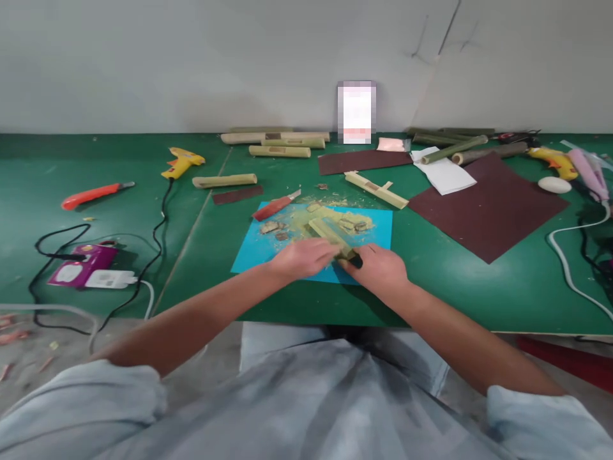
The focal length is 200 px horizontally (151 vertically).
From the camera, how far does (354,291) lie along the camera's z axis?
354 mm

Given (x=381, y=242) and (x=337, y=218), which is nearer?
(x=381, y=242)

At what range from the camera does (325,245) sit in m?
0.339

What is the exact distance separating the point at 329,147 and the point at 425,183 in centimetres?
28.5

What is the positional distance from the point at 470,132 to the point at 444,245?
0.413 meters

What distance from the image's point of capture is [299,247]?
0.328 metres

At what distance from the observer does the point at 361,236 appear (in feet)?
1.307

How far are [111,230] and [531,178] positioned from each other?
3.136 feet

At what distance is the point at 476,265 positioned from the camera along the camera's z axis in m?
0.327

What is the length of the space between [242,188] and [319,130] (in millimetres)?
279

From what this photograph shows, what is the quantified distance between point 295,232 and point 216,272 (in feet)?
0.592

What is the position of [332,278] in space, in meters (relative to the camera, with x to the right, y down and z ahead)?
(0.049, 0.119, 0.372)

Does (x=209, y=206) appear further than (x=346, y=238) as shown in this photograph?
Yes

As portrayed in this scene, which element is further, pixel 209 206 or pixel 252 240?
pixel 209 206

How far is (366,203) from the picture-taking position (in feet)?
1.419

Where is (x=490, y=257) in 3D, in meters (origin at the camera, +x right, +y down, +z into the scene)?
(0.349, 0.070, 0.328)

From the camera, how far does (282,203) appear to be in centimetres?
46.1

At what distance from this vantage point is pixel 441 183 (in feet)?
1.351

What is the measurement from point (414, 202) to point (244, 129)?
0.520 metres

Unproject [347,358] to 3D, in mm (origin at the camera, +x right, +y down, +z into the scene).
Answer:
(75, 308, 361)

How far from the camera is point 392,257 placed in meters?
0.310
